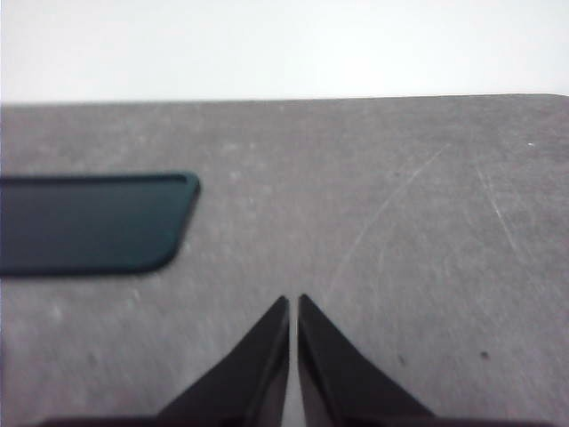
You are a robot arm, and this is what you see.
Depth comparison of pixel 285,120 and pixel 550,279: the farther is pixel 285,120.
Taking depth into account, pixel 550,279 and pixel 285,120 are 16.6 inches apart.
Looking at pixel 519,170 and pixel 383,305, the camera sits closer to pixel 383,305.
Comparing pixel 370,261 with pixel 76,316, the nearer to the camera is pixel 76,316.
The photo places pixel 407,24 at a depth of 25.3 inches.
